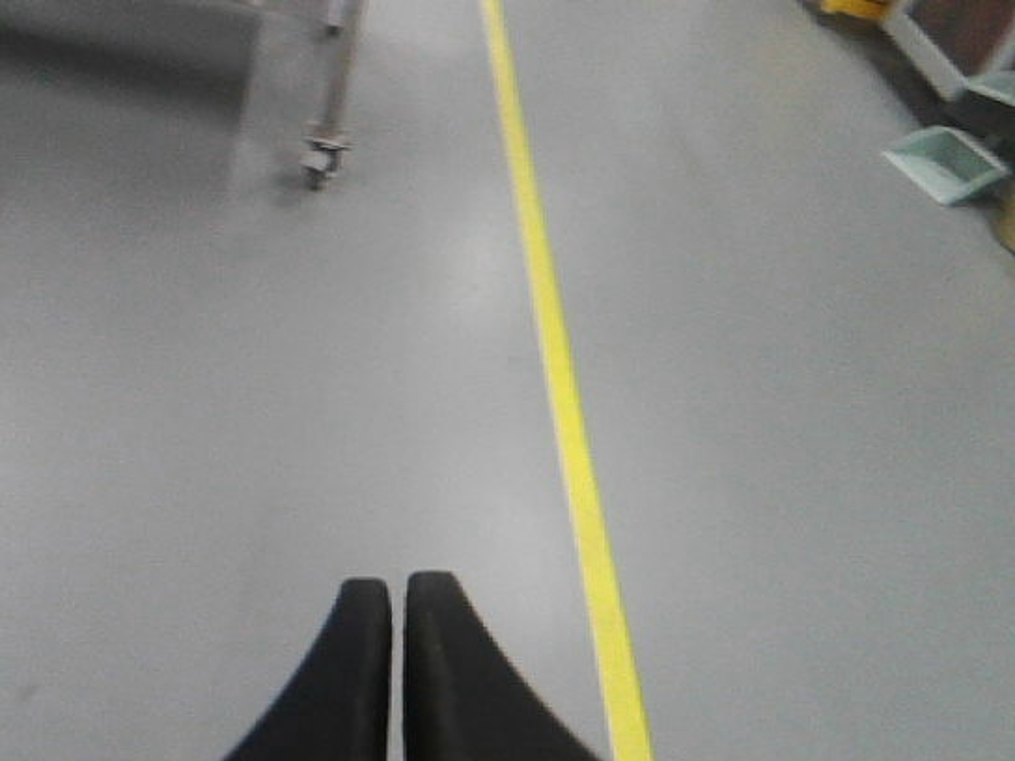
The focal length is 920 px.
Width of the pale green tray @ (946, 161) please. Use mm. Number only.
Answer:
282
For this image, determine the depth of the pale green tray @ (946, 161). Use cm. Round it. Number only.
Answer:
283
